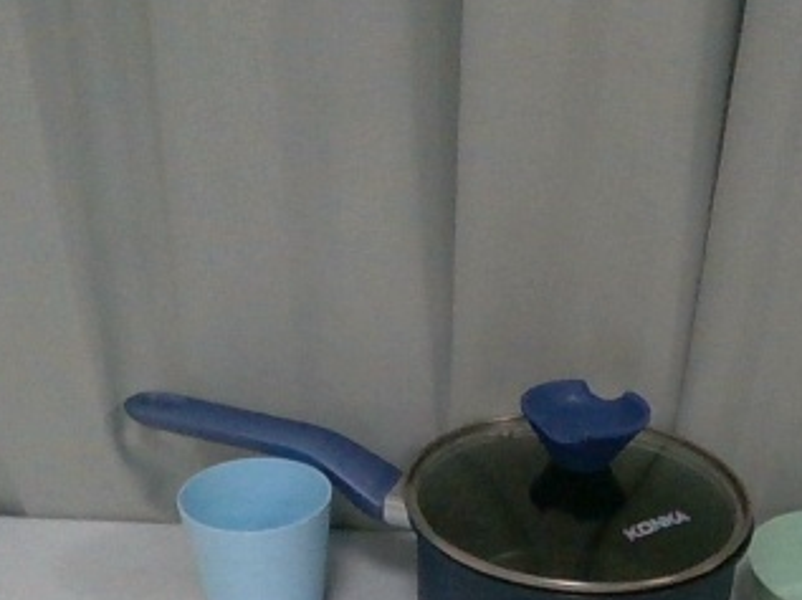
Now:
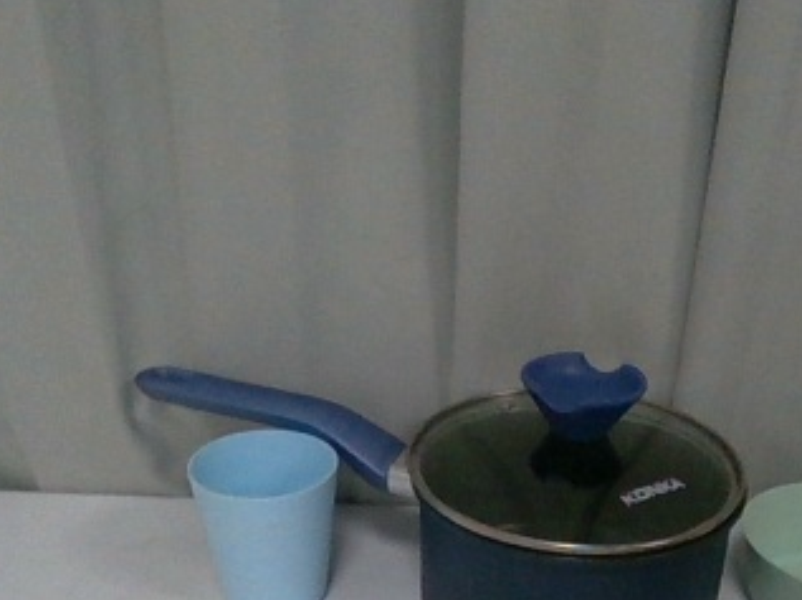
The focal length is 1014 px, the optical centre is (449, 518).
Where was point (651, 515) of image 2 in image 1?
[655, 549]
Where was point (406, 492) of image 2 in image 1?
[402, 522]
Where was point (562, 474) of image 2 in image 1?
[563, 506]
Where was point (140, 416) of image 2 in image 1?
[130, 441]
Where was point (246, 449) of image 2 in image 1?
[238, 478]
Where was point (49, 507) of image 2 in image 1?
[36, 533]
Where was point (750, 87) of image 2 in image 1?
[756, 107]
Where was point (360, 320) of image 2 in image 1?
[355, 344]
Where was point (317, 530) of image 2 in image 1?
[311, 562]
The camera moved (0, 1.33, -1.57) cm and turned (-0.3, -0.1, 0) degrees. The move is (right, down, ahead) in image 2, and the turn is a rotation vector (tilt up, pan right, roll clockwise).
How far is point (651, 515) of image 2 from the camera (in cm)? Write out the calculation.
In image 1: (655, 549)
Lens distortion: small
Corrected for the turn = (655, 549) rotated by (0.3, 0.1, 0) degrees = (657, 544)
Parallax in y = 544 - 515 = 29 px
Pixels from centre = 544 - 518 = 26 px
Depth = (focal length * move down - pixels from centre * move ahead) / parallax = (1014 * 1.33 - 26 * (-1.57)) / 29 = (1348.62 - (-40.82)) / 29 = 1389.44 / 29 = 47.9 cm
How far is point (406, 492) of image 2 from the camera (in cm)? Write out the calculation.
In image 1: (402, 522)
Lens distortion: small
Corrected for the turn = (402, 522) rotated by (0.3, 0.1, 0) degrees = (404, 517)
Parallax in y = 517 - 492 = 25 px
Pixels from centre = 517 - 518 = -1 px
Depth = (focal length * move down - pixels from centre * move ahead) / parallax = (1014 * 1.33 - (-1) * (-1.57)) / 25 = (1348.62 - 1.57) / 25 = 1347.05 / 25 = 53.9 cm
